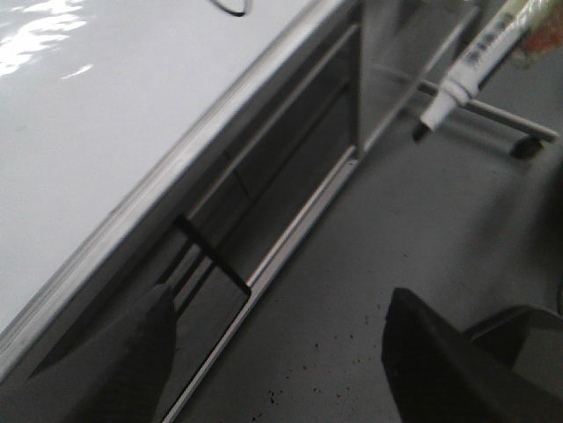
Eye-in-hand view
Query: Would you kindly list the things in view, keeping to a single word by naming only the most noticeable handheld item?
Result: Marker
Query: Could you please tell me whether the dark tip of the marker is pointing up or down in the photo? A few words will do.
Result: Pointing down
Query: Judging by depth only, is the spot at pixel [541, 258] nearer to the viewer than the spot at pixel [429, 164]?
Result: yes
Query: How far from the camera would you say the spot at pixel [327, 52] is (millimetres)? Reply in plain English.
Result: The z-distance from the camera to the spot at pixel [327, 52] is 491 mm.
Query: Identify whichever of the grey floor at [352, 265] and the spot at pixel [18, 77] lies farther from the camera. Reply in plain English.
Result: Measured from the camera, the farther of the grey floor at [352, 265] and the spot at pixel [18, 77] is the grey floor at [352, 265].
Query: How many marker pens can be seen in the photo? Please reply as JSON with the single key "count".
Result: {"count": 1}
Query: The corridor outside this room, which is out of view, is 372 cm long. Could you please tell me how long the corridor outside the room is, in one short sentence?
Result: The corridor is 372 cm long.
